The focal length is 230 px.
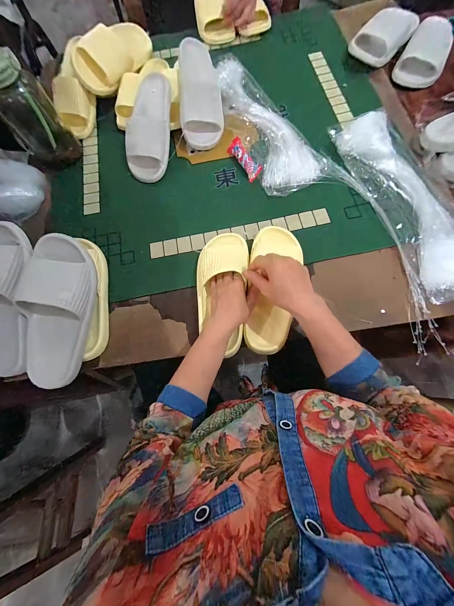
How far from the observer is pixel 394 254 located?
45.6 cm

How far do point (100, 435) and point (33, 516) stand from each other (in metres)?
0.248

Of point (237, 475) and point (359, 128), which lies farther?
point (359, 128)

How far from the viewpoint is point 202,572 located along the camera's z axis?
153mm

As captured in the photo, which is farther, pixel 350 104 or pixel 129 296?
pixel 350 104

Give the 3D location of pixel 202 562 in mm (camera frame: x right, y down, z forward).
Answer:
(-17, 180, 159)

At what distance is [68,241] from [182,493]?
420 mm

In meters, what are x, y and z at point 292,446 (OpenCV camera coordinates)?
(0.065, 0.143, 0.228)

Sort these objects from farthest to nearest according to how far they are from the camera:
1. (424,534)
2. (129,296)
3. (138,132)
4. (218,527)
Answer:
(138,132), (129,296), (218,527), (424,534)

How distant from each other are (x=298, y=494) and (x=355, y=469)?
0.209 feet

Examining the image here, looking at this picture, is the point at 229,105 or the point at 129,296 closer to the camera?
the point at 129,296

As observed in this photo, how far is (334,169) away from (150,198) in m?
0.434

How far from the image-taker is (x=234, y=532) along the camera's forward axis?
16.9 centimetres

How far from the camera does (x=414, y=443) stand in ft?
0.734

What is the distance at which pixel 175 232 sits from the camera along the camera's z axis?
52.5 centimetres

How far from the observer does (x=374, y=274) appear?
1.493ft

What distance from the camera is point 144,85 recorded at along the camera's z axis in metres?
0.570

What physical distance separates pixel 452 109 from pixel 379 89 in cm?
18.6

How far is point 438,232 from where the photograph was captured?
439mm

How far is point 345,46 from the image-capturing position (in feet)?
2.134

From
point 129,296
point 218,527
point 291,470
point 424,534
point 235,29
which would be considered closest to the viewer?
point 424,534

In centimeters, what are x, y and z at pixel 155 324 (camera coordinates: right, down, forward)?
(-14.6, 4.4, 46.4)

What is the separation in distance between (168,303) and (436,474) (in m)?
0.431
